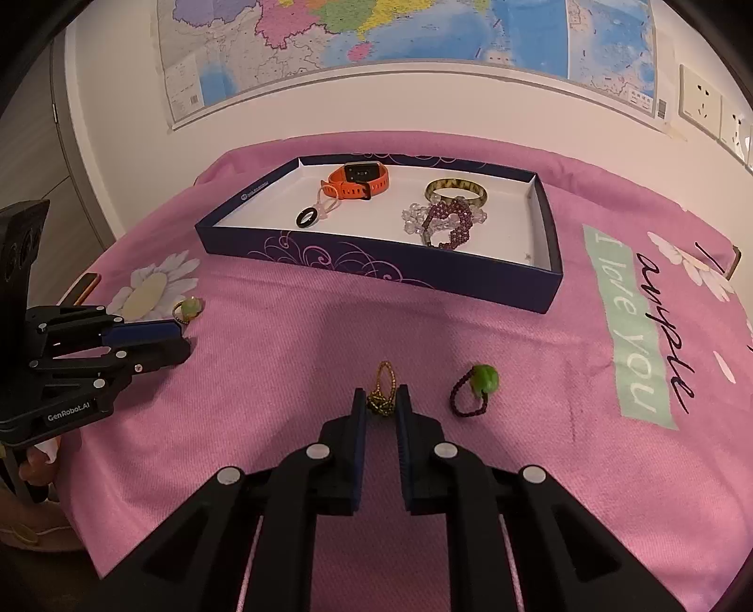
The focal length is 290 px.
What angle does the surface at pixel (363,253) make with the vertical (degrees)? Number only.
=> 0
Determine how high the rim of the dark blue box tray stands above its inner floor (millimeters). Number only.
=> 29
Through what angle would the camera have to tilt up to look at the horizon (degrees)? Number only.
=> 45
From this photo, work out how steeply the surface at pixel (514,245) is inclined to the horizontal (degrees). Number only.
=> 0
